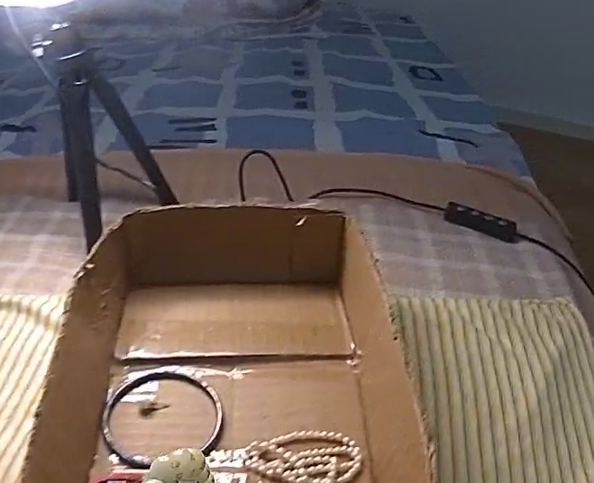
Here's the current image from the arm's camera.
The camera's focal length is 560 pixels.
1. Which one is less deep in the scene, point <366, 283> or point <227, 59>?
Point <366, 283>.
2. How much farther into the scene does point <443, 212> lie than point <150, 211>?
15.0 cm.
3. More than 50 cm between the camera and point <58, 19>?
Nope.
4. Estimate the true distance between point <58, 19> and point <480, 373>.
39.5 cm.
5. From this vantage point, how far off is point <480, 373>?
34.5 cm.
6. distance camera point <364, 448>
29.2 cm.
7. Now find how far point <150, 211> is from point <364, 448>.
20.9 cm.
